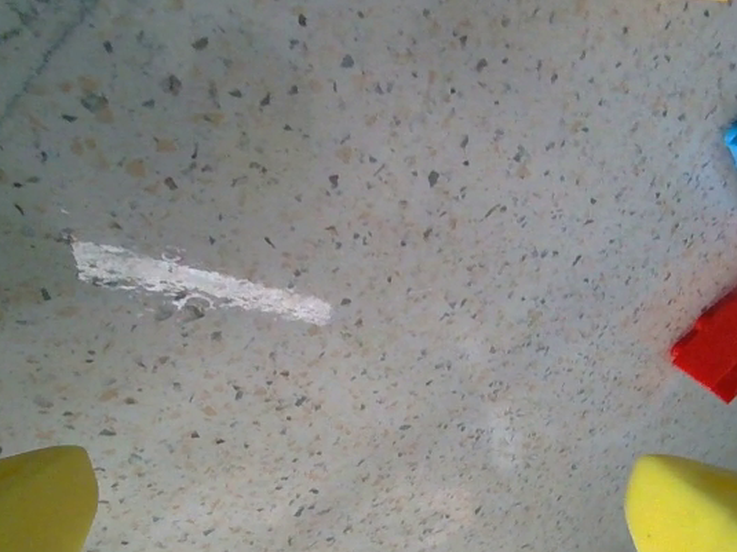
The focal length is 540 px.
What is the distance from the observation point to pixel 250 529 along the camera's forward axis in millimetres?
179

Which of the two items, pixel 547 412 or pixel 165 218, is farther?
pixel 547 412

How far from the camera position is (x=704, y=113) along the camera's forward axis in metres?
0.174

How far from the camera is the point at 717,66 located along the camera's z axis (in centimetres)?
16.6

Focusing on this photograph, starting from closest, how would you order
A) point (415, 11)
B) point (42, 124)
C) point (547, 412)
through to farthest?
point (42, 124) → point (415, 11) → point (547, 412)

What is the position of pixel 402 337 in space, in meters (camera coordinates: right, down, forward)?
(0.010, 0.019, 0.164)

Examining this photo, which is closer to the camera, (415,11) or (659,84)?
(415,11)

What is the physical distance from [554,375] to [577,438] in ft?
0.198

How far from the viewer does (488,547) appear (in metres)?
0.276

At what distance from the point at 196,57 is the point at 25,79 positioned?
0.029 meters

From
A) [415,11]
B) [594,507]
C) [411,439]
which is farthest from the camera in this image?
[594,507]

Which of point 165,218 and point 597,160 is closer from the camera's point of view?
point 165,218

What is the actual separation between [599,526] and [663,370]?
13.5 centimetres

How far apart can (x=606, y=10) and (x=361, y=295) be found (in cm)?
9.5

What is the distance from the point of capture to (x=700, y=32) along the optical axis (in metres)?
0.155

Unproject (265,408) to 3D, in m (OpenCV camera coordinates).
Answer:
(-0.030, 0.038, 0.153)

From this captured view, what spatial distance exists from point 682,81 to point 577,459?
0.184 m

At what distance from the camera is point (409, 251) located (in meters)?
0.147

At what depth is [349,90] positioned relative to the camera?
11.6 cm

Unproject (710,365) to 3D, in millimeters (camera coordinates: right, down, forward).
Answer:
(148, 39, 235)

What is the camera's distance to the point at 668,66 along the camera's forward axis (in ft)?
0.512

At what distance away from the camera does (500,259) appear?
0.545ft
